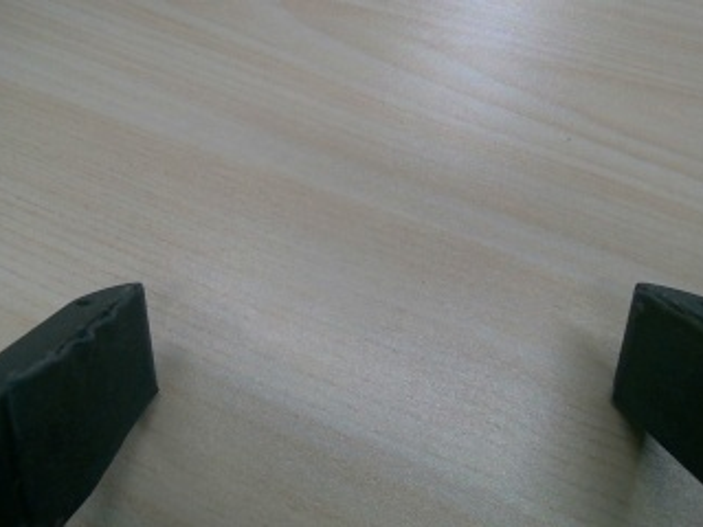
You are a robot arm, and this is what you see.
Could you figure out which of the point at x=618, y=310 and the point at x=530, y=55 is farther away?
the point at x=530, y=55

Please give distance of the point at x=589, y=102 from the point at x=488, y=214.
2.0 inches

Depth check: which is nearer the camera, the point at x=418, y=326 or the point at x=589, y=102?
the point at x=418, y=326

hey which is further back, the point at x=488, y=214 or the point at x=222, y=66
the point at x=222, y=66

Estimate how far the point at x=620, y=181 lies from the point at x=618, y=310 in the physical scene.
1.5 inches

the depth at the point at x=620, y=181?
4.9 inches

distance the point at x=530, y=55 and the point at x=222, y=66
3.6 inches

